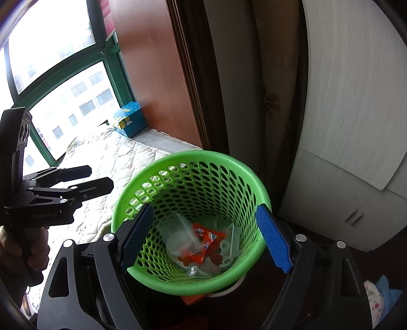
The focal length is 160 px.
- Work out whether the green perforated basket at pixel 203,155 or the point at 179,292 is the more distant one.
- That's the green perforated basket at pixel 203,155.
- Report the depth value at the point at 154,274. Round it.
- Approximately 19 cm.
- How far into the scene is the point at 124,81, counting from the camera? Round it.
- I'd say 78 cm.
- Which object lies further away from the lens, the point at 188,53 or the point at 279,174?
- The point at 279,174 is the farther one.
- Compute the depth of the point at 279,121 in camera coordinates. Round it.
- 54 cm or so.
